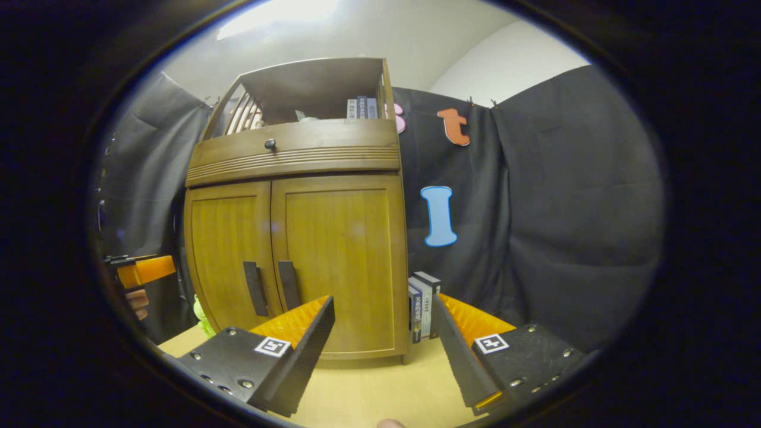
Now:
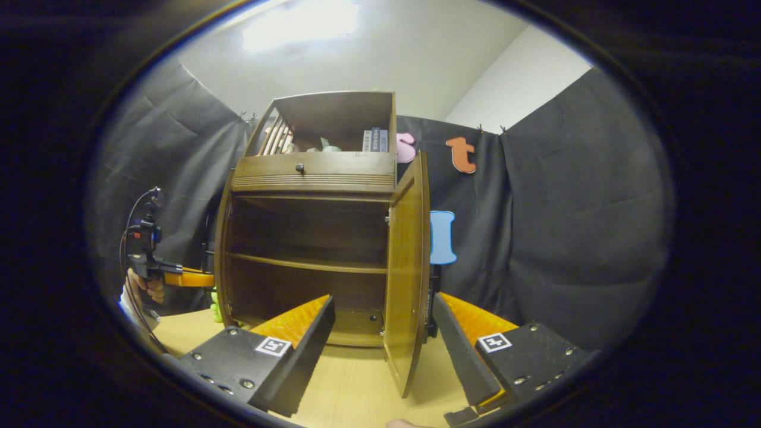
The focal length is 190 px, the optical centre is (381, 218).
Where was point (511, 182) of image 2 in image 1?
[506, 157]
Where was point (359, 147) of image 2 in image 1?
[344, 117]
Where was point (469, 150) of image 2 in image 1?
[462, 122]
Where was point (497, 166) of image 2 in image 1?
[491, 140]
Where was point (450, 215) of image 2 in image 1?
[447, 191]
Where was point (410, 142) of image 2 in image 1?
[398, 113]
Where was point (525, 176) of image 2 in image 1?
[521, 150]
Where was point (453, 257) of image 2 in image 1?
[453, 236]
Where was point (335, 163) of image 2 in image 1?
[316, 135]
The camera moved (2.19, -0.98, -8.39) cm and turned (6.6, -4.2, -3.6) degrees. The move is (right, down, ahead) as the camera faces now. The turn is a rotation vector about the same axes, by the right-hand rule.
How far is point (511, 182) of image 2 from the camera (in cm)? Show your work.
Same point in image 1: (506, 157)
Lens distortion: too large to triangulate
Depth by eye ≈ 93.6 cm
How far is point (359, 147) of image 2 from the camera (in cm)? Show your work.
Same point in image 1: (344, 117)
Lens distortion: too large to triangulate
Depth by eye ≈ 91.3 cm
